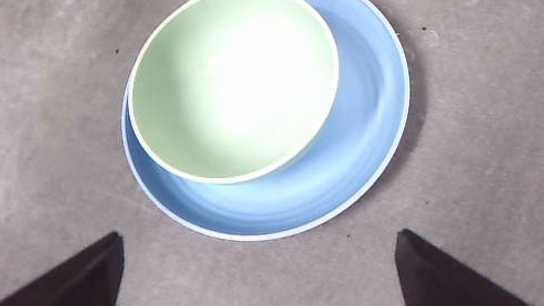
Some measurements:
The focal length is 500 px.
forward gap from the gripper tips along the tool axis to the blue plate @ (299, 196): 18 cm
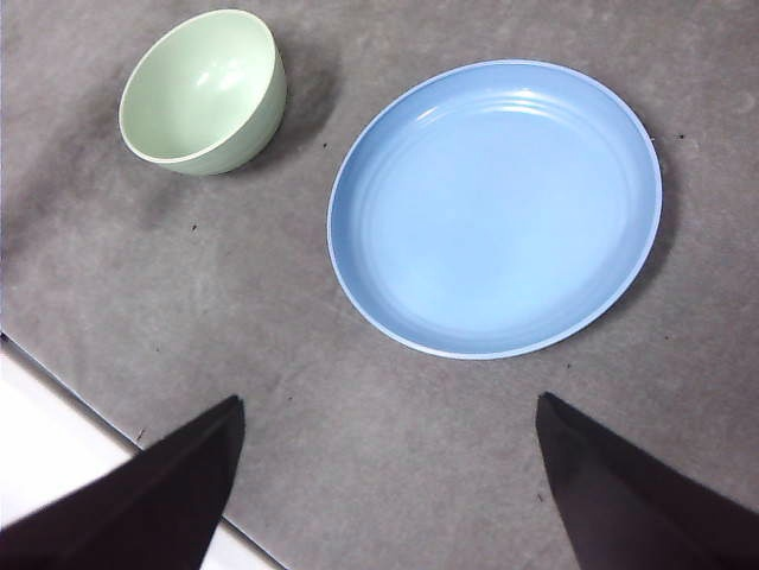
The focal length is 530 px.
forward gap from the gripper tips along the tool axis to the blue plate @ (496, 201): 24 cm
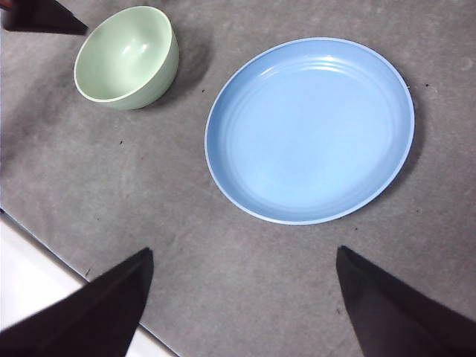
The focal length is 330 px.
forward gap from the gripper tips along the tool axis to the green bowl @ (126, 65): 38 cm
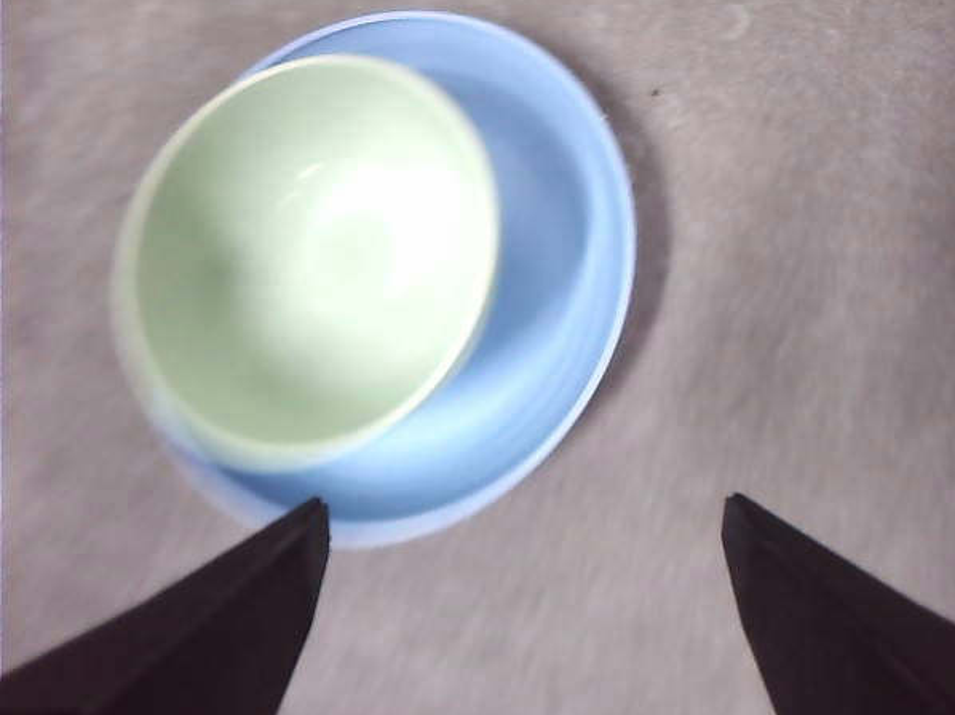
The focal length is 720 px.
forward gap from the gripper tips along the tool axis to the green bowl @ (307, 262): 19 cm
